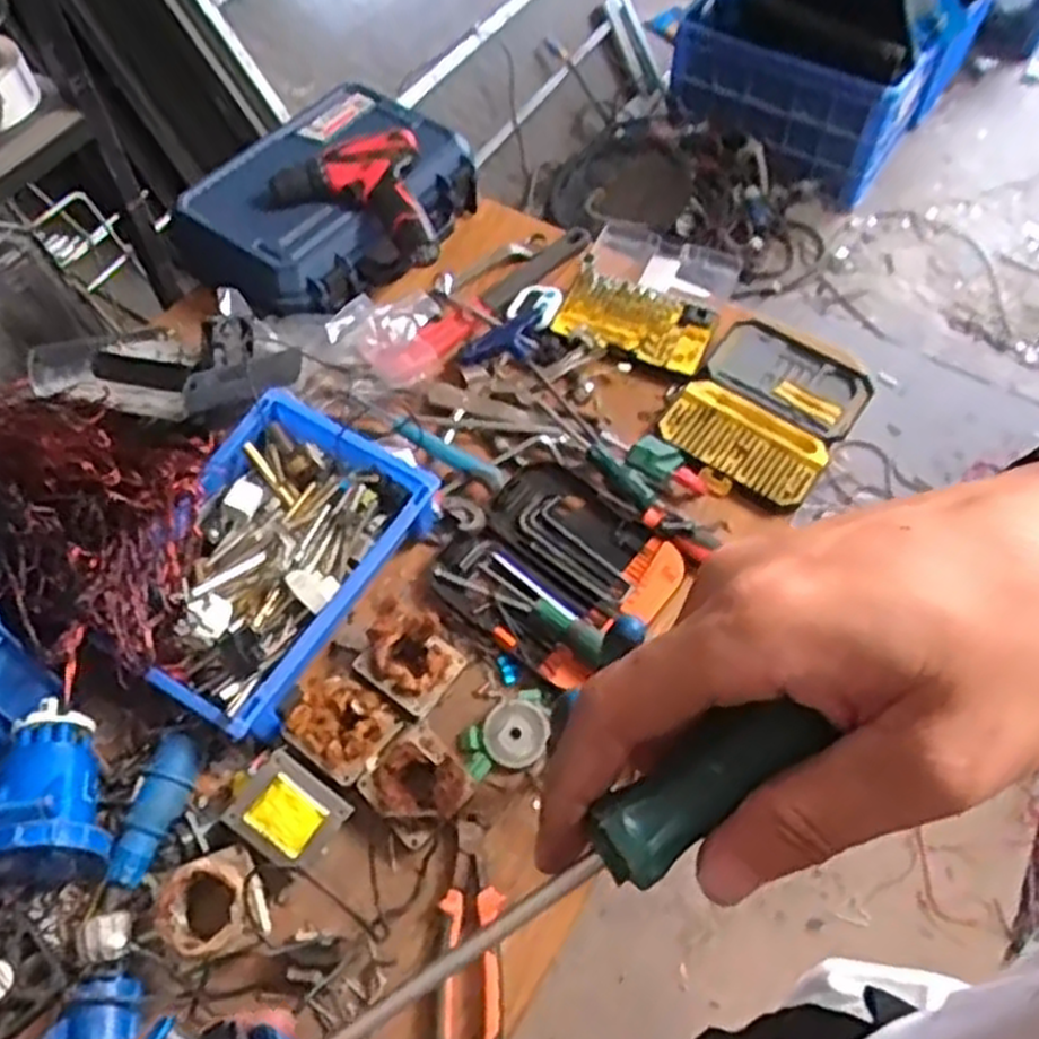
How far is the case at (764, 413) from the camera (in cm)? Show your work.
Edges: (810, 340), (720, 475)
Physical size ≈ 19.3 cm
Size in pixels = √((810 - 720)² + (475 - 340)²) = 162 px
Focal length ≈ 900 px
Depth = focal length · physical size / size in pixels = 900 · 19.3 / 162 = 107.2 cm
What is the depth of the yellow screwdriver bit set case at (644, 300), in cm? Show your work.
Edges: (574, 278), (717, 325)
Physical size ≈ 19.5 cm
Size in pixels = √((717 - 574)² + (325 - 278)²) = 151 px
Depth = focal length · physical size / size in pixels = 900 · 19.5 / 151 = 116.2 cm
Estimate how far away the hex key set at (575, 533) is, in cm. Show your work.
Edges: (501, 489), (663, 608)
Physical size ≈ 21.3 cm
Size in pixels = √((663 - 501)² + (608 - 489)²) = 201 px
Depth = focal length · physical size / size in pixels = 900 · 21.3 / 201 = 95.4 cm
